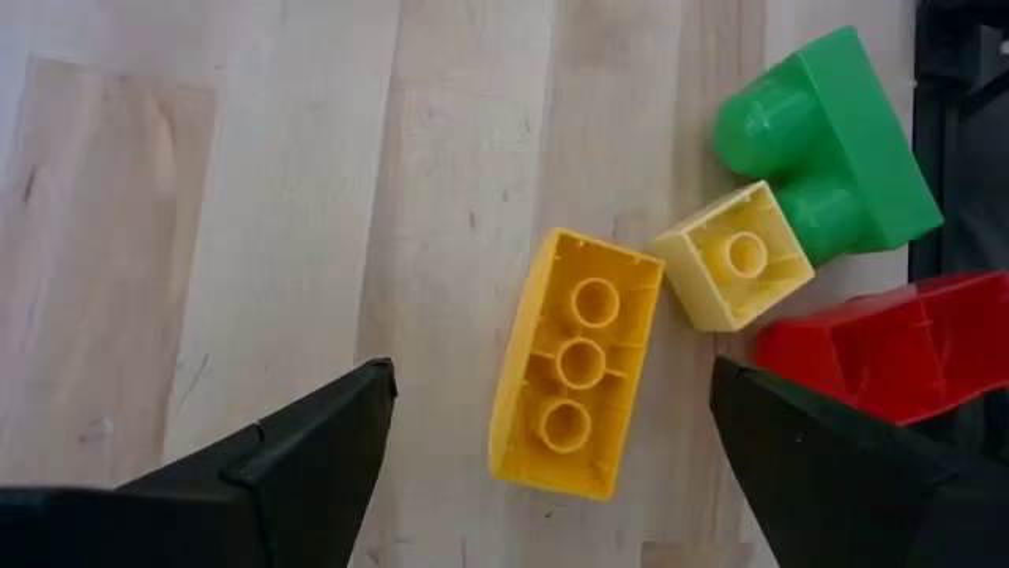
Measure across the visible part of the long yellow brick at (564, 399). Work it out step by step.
Real size ≈ 5.9 cm
Opposite edges: (544, 488), (601, 240)
Apparent size = sqrt((601 - 544)^2 + (488 - 240)^2) = 254 px
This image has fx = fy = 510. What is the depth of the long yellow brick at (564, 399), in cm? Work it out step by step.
Distance from the camera = focal length * real size / apparent size = 510 * 5.9 / 254 = 11.8 cm
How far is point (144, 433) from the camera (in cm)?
12.2
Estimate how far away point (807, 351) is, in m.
0.132
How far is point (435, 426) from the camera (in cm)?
13.6
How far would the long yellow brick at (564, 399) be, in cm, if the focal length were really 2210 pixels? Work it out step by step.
Distance from the camera = focal length * real size / apparent size = 2210 * 5.9 / 254 = 51.3 cm
